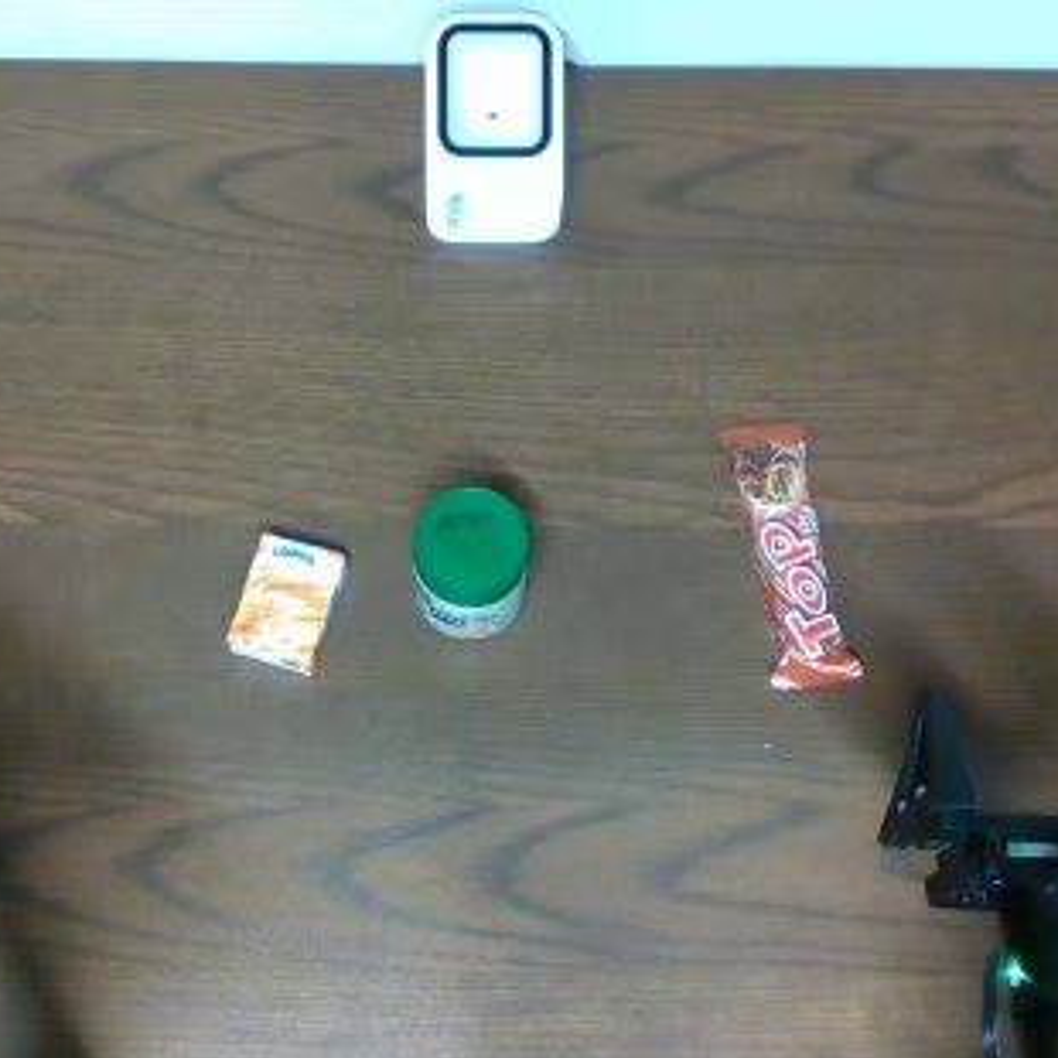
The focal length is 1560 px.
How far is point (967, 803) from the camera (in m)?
0.694
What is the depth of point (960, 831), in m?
0.704
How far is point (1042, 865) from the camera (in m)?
0.687
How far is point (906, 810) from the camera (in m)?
0.745
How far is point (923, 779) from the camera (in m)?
0.749
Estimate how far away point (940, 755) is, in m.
0.713
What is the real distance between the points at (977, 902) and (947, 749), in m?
0.079
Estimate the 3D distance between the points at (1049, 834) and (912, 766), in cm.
7.5
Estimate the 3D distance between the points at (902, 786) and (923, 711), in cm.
3.8
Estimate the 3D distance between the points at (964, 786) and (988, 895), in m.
0.062
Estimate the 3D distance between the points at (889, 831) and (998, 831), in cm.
6.1
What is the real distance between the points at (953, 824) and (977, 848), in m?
0.015
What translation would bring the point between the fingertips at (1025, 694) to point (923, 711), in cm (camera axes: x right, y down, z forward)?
-5.3, 0.8, -0.9
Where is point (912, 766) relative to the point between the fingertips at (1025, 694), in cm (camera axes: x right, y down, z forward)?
-5.9, 3.4, -1.3
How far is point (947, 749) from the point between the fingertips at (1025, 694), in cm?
7.3
